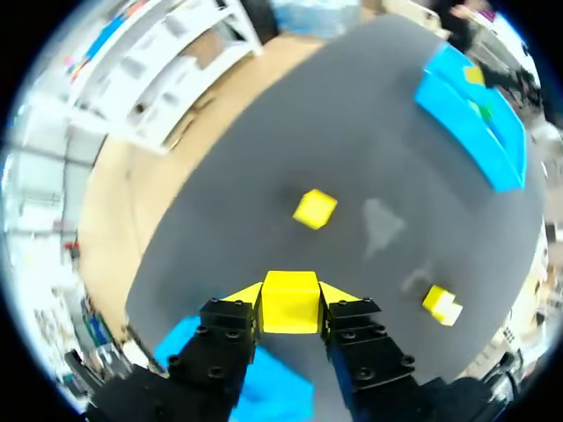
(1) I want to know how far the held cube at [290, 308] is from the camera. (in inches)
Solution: 4.0 in.
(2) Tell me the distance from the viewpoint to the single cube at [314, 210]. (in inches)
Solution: 7.7 in.
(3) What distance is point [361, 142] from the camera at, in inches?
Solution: 8.6 in.
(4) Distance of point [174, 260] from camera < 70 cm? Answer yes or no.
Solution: Yes.
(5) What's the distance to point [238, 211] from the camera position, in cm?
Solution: 24.4 cm.
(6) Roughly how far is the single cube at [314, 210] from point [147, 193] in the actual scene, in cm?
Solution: 155.1 cm.
